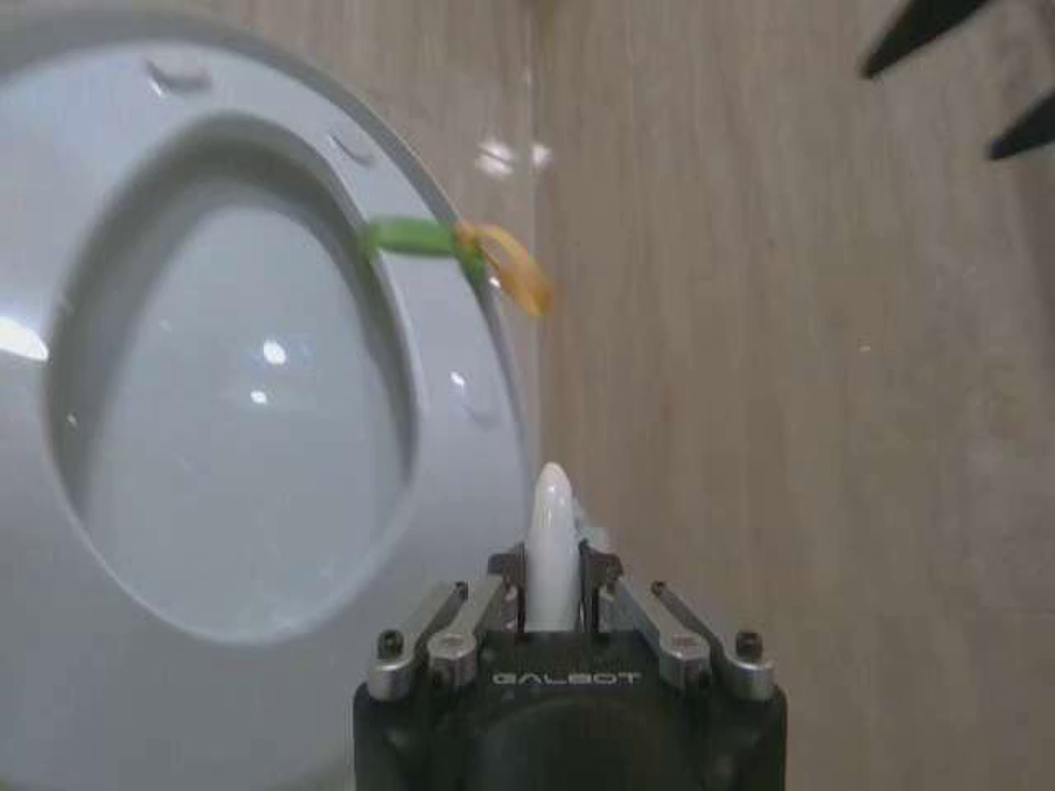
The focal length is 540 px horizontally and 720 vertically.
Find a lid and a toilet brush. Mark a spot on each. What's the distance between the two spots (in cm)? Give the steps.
Lid: at (231, 429), depth ≈ 37.3 cm
Toilet brush: at (551, 528), depth ≈ 19.3 cm
Offset across the image ≈ 21.8 cm
Depth offset = 37.3 - 19.3 = 18.0 cm
Distance = √(offset across the image² + depth offset²) = √(21.8² + 18.0²) = 28.3 cm
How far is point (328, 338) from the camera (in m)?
0.436
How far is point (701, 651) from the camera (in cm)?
12.4
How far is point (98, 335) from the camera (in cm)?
34.2
